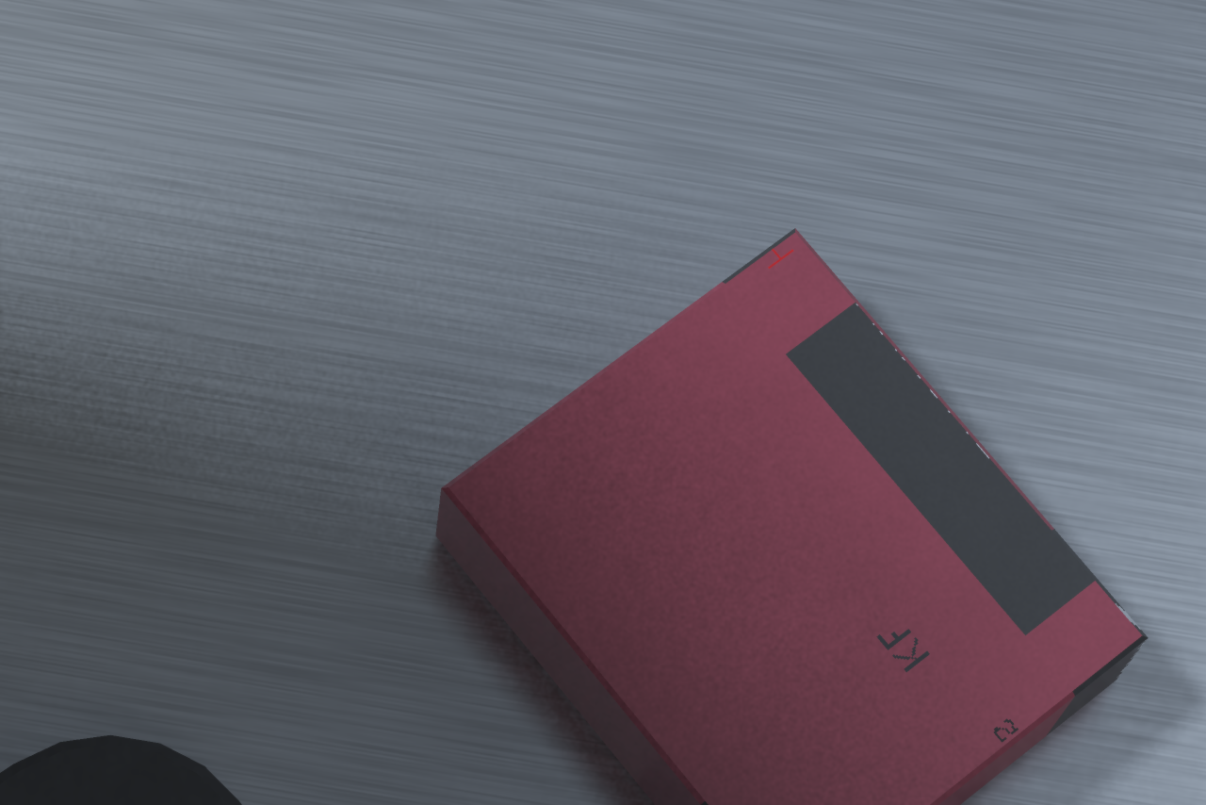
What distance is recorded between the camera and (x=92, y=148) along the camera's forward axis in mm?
653

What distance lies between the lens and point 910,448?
0.618 m

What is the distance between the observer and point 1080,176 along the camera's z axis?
26.20 inches

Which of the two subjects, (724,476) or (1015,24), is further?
(1015,24)

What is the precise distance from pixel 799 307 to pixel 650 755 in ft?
0.254

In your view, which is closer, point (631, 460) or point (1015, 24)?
point (631, 460)

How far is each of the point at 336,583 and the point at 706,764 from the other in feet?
0.240

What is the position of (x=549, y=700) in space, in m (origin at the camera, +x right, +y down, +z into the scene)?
(-0.009, 0.048, 0.627)

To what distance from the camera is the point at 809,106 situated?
66.6cm

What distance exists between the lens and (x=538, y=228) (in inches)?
25.77

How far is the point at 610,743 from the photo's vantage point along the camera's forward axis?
621mm

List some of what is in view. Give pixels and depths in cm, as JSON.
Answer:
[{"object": "box", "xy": [784, 562], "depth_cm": 61.0}]

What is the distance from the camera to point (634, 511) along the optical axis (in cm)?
61.1

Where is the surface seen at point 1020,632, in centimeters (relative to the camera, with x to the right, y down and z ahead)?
(6.6, 3.6, 60.9)

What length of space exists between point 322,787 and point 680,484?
0.076 metres

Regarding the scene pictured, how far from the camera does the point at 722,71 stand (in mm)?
667

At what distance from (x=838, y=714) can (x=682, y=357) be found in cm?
6.3
